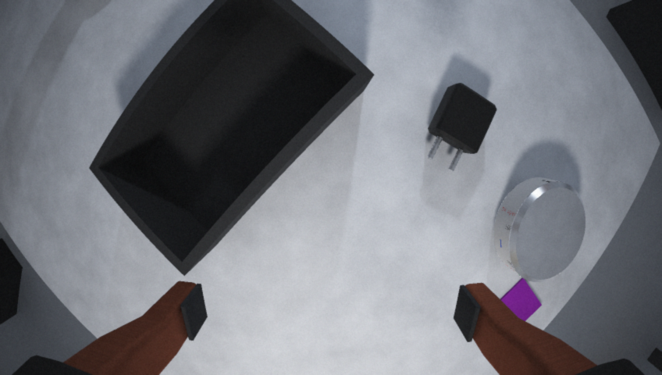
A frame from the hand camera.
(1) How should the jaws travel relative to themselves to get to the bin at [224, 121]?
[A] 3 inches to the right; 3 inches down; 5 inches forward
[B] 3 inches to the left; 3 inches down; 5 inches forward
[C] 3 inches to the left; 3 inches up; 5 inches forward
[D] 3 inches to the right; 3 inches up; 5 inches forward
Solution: C
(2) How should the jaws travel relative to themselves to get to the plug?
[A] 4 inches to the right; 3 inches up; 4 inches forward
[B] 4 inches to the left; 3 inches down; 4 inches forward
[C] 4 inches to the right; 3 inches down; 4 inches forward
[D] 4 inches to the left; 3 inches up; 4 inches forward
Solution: A
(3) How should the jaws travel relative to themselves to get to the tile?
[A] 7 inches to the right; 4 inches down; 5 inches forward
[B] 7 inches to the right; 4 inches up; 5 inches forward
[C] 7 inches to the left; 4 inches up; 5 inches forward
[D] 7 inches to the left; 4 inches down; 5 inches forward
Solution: A
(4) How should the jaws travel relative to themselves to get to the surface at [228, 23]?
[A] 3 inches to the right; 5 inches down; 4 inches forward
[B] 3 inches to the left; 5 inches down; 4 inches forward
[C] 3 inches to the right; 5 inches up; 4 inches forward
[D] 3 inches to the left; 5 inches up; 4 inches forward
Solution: D
